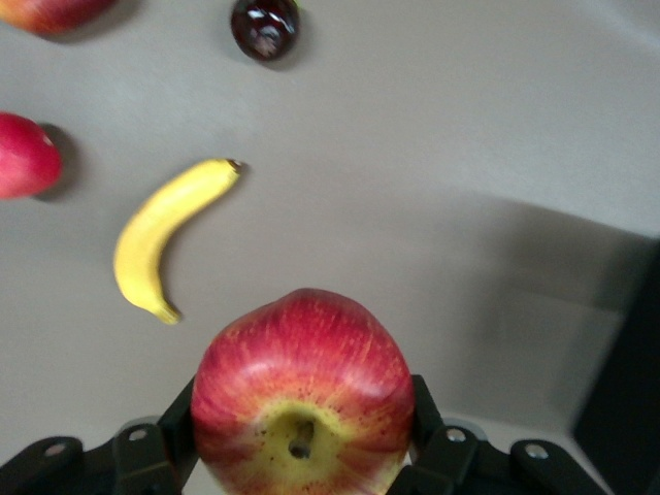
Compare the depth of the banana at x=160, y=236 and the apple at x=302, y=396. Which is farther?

banana

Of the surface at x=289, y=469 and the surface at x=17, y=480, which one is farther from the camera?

surface at x=289, y=469

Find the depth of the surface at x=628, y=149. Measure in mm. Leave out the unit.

423

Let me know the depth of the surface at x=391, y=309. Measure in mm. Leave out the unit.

453

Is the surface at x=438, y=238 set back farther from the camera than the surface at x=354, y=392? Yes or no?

Yes

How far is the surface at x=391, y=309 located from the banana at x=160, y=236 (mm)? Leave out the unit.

257

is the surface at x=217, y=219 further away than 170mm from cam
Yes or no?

Yes

